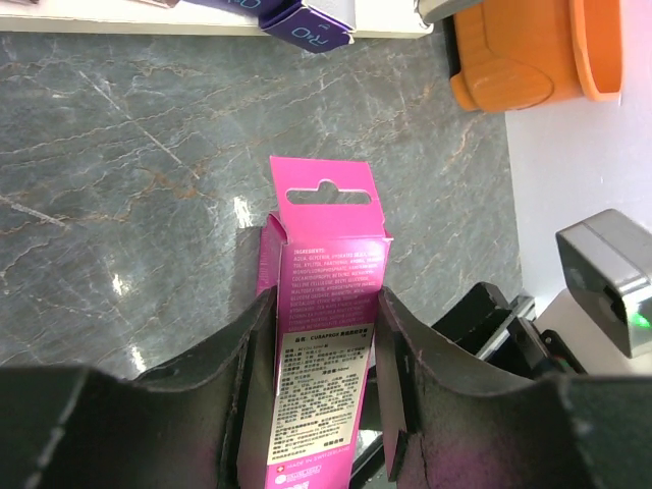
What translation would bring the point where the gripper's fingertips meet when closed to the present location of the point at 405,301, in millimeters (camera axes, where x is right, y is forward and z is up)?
(90, 326, -47)

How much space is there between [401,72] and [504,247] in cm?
38.2

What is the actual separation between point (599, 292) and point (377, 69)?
36.2 cm

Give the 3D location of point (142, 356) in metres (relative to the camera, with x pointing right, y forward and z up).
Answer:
(-0.123, 0.257, -0.071)

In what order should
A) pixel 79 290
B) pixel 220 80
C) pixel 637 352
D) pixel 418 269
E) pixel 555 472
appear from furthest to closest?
pixel 418 269, pixel 220 80, pixel 79 290, pixel 637 352, pixel 555 472

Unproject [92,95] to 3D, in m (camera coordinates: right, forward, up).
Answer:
(-0.144, 0.237, 0.090)

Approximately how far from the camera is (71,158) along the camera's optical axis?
229 millimetres

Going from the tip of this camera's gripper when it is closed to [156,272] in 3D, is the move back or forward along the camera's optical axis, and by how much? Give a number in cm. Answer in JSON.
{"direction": "forward", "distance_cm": 11.5}

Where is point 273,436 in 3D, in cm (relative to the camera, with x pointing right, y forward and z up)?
(-2.0, 13.6, -6.5)

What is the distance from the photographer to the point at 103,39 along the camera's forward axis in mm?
241

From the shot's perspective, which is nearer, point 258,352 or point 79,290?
point 258,352

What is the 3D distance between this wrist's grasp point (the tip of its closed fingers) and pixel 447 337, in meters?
0.082

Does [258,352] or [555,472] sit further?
[258,352]

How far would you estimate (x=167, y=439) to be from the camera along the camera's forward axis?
0.054 m

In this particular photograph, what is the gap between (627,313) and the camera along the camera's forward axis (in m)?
0.138

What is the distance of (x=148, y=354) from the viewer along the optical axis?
0.852ft

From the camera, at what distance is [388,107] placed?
45.3 centimetres

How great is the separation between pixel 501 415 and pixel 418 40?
0.543 meters

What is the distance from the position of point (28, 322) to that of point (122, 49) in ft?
0.566

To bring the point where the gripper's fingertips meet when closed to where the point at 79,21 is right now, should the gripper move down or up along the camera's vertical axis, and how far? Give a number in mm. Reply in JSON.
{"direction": "up", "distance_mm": 120}

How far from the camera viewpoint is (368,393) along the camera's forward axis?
0.660 ft

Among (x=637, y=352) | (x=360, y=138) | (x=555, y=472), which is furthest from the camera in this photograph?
(x=360, y=138)

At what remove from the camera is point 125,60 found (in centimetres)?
25.0

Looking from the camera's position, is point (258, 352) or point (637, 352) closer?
point (258, 352)

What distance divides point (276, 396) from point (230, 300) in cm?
18.3

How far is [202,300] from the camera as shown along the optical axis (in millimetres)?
288

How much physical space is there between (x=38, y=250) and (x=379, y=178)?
318 millimetres
